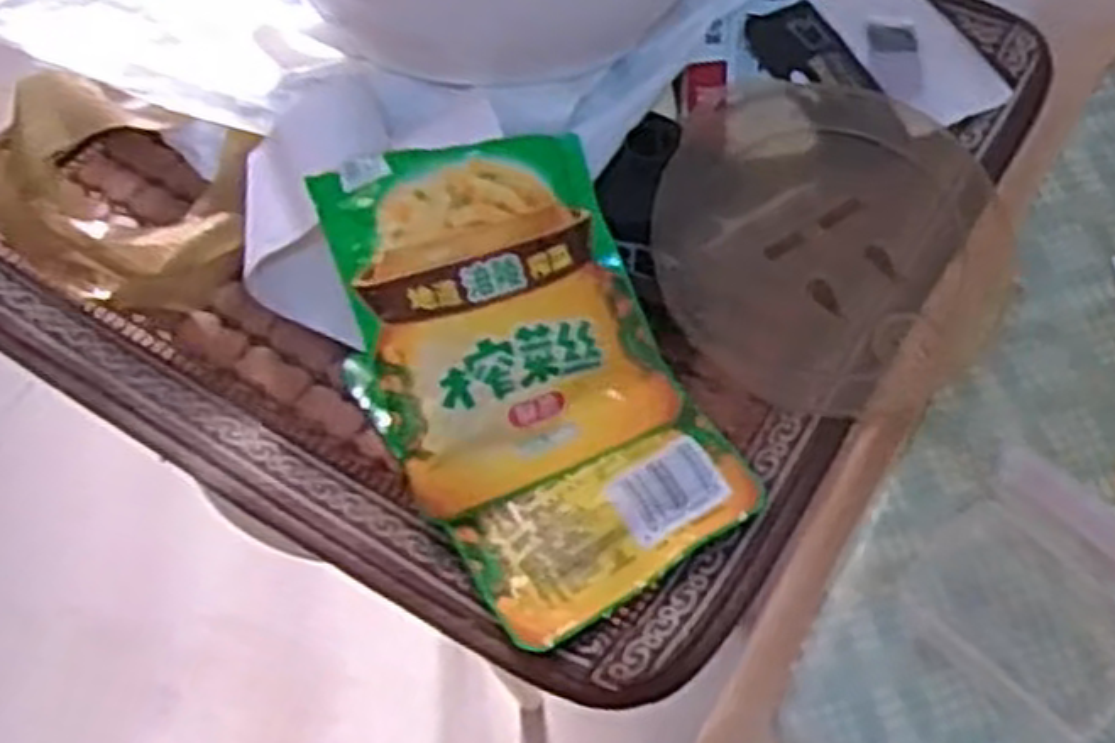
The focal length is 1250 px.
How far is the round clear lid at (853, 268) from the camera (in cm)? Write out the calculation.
Edge pixels: (650, 247), (1012, 247)
Real size ≈ 15.0 cm
Size in the image = 1012 − 650 = 362 px
Depth = focal length × real size ÷ size in the image = 1250 × 15.0 ÷ 362 = 51.8 cm
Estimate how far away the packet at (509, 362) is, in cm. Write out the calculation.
Edge pixels: (398, 150), (639, 594)
Real size ≈ 18.8 cm
Size in the image = √((639 − 398)² + (594 − 150)²) = 505 px
Depth = focal length × real size ÷ size in the image = 1250 × 18.8 ÷ 505 = 46.5 cm
